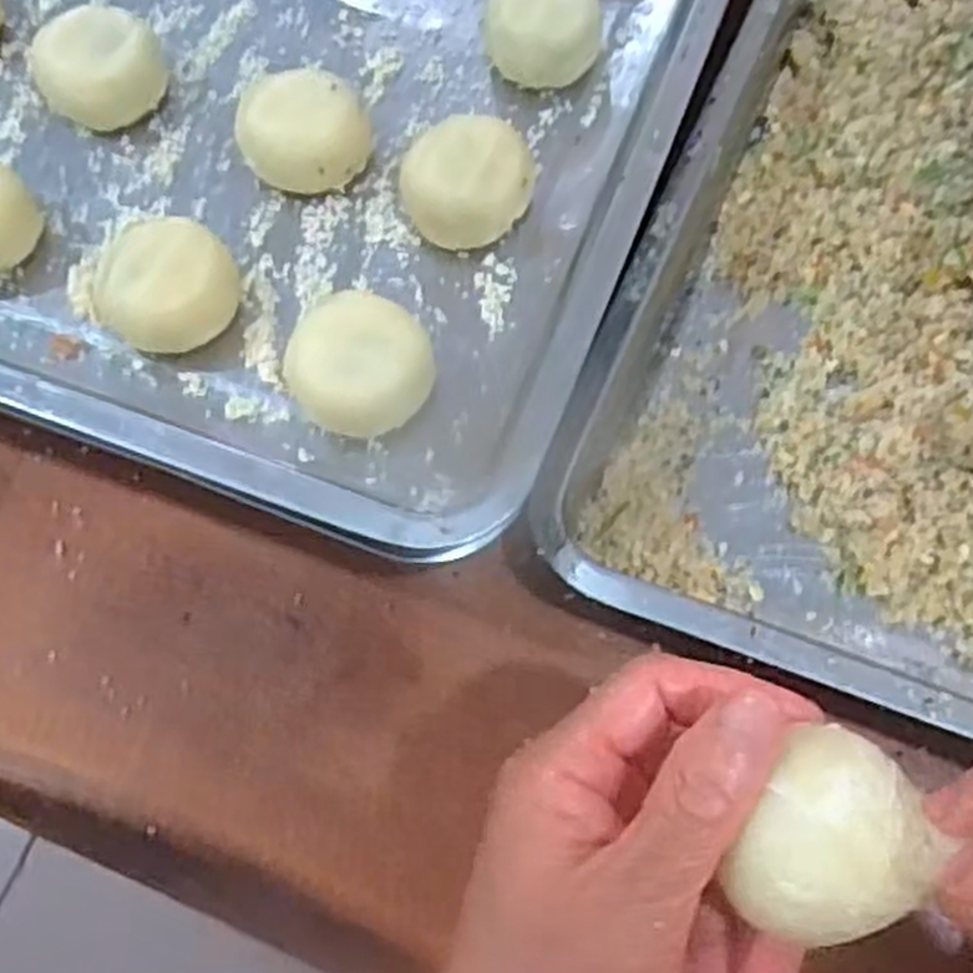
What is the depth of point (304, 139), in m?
0.387
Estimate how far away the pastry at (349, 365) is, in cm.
35.9
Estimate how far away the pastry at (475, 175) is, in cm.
39.5
